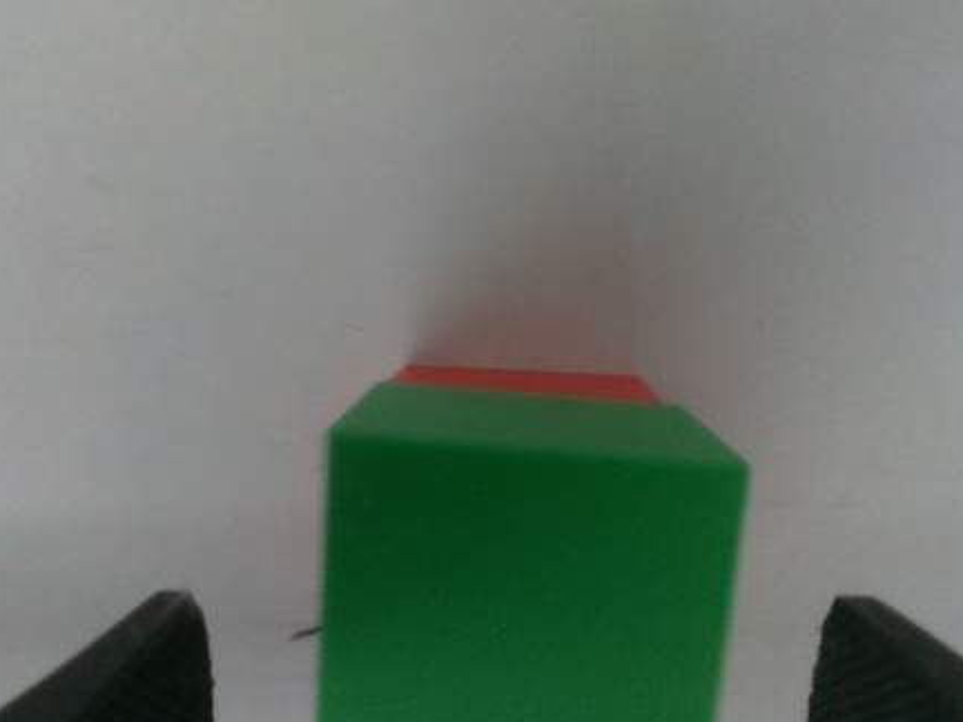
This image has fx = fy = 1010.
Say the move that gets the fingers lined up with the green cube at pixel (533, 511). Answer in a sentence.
The horizontal and vertical correction to target the green cube at pixel (533, 511) is 0.2 in to the right and 0.3 in up.
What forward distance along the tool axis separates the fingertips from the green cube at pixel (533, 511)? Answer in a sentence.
Looking down the gripper's axis, the fingertips are behind the green cube at pixel (533, 511) by 0.9 in.
